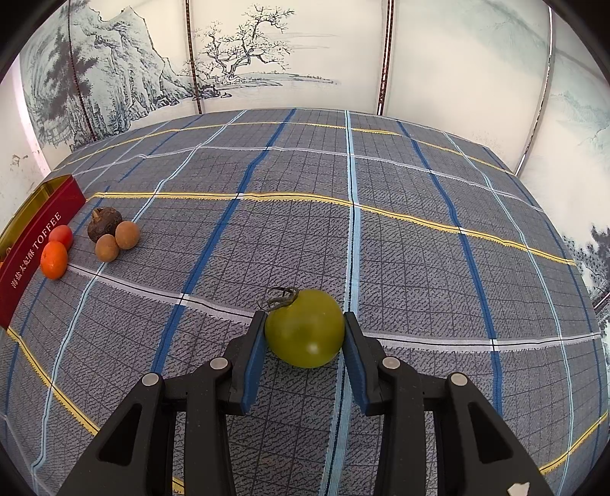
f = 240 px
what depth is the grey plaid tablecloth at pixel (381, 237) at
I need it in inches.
The grey plaid tablecloth at pixel (381, 237) sits about 6.7 in away.
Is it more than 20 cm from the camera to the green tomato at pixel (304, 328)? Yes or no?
No
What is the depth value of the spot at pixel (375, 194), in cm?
It's 20.7 cm away.
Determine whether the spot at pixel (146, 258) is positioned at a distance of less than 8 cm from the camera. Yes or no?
No
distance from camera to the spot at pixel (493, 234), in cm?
17.8 cm or so.
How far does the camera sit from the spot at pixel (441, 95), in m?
It's 0.392 m away.
